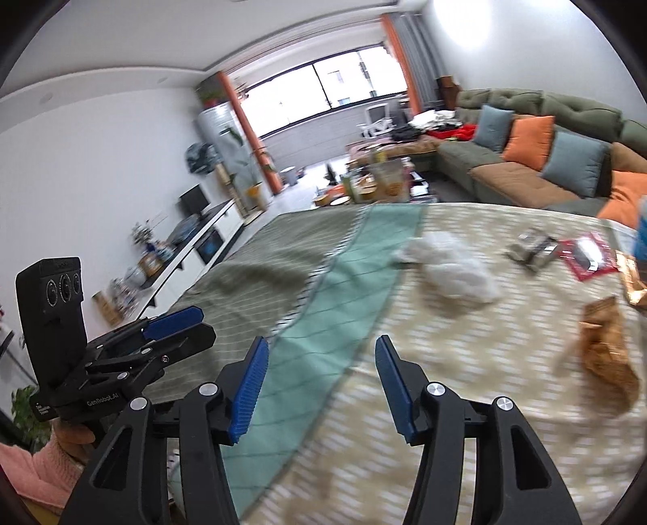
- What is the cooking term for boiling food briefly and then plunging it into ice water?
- Blanching
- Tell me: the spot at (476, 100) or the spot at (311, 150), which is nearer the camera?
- the spot at (476, 100)
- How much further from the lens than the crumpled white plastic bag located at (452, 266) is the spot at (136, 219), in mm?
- 1446 millimeters
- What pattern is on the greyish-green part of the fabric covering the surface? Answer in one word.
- Checked
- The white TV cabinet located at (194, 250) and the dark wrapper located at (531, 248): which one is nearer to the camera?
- the dark wrapper
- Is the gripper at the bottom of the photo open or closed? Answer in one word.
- Open
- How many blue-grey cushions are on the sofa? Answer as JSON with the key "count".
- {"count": 2}
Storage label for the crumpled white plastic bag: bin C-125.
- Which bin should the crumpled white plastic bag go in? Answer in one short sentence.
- It should go in bin C-125.
